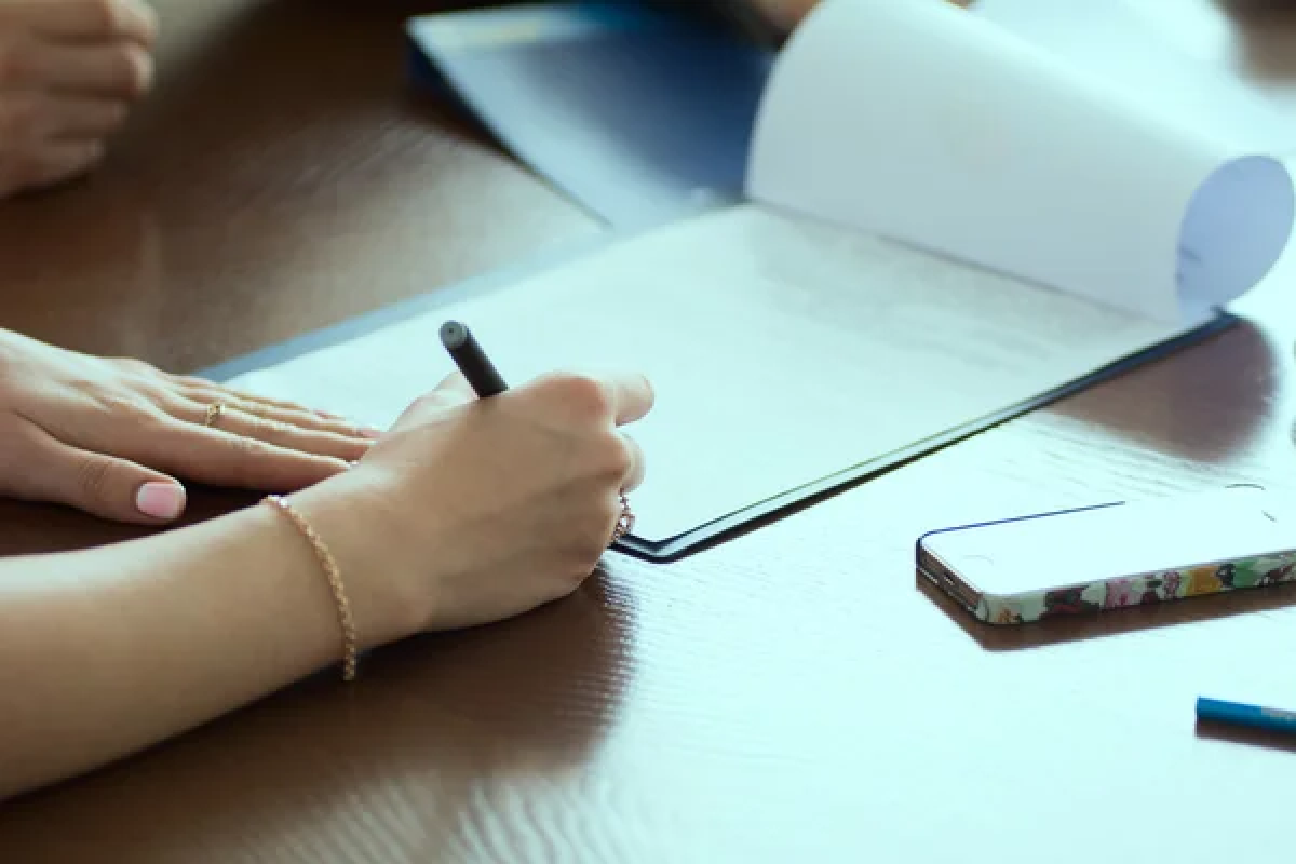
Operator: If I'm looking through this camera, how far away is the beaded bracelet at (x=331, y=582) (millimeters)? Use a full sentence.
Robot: The distance between the lens and the beaded bracelet at (x=331, y=582) is 722 millimeters.
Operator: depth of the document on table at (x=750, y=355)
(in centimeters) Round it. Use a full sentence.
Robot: The z-distance from the camera to the document on table at (x=750, y=355) is 92 centimeters.
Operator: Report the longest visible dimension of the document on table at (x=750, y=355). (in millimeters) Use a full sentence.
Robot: From one end to the other, the document on table at (x=750, y=355) is roughly 351 millimeters.
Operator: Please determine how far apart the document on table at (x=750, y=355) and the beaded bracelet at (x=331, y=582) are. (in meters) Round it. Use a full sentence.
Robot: Measured point to point, the document on table at (x=750, y=355) and the beaded bracelet at (x=331, y=582) are 0.25 meters apart.
